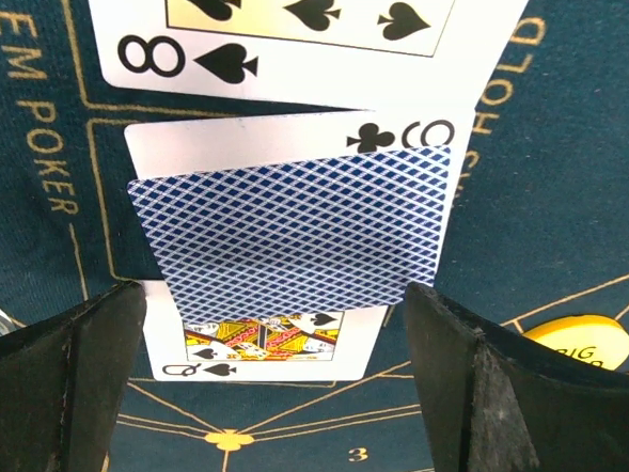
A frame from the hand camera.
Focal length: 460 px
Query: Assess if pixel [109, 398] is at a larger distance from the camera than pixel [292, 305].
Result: nope
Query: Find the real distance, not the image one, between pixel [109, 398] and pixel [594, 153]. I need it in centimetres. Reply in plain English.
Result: The distance is about 14.7 cm.
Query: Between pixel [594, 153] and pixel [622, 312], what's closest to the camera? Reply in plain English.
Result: Pixel [594, 153], I think.
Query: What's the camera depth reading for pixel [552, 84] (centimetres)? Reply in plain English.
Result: Around 11.4 cm.
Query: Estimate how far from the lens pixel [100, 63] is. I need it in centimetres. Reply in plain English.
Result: I'd estimate 9.9 cm.
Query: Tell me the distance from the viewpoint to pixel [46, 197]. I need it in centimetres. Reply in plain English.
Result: I'd say 12.4 cm.
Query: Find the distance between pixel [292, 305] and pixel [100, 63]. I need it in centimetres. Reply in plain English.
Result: Close to 9.7 cm.
